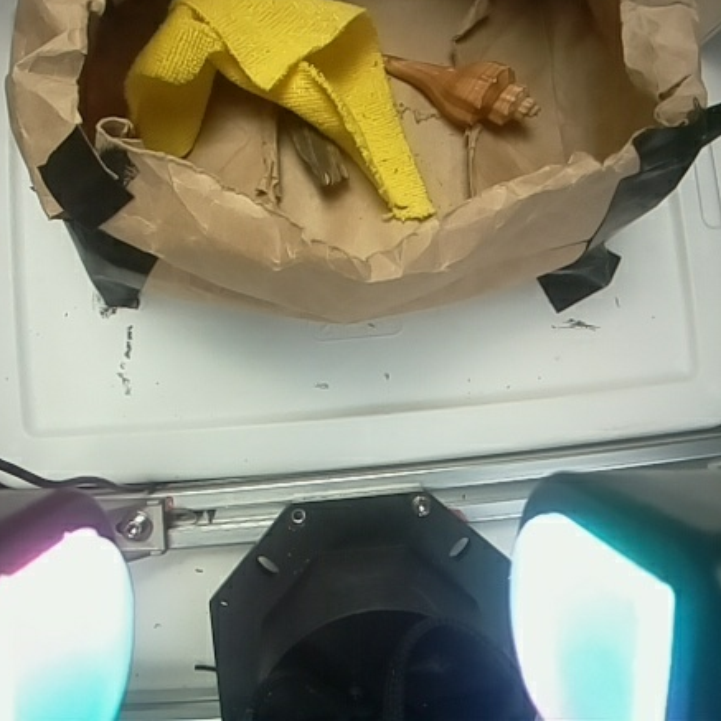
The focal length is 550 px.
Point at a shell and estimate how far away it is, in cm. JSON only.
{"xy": [477, 93], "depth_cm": 26.8}
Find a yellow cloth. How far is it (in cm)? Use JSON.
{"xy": [297, 48], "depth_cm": 24.9}
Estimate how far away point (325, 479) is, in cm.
28.0
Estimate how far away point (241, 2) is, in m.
0.245
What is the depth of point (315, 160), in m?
0.272
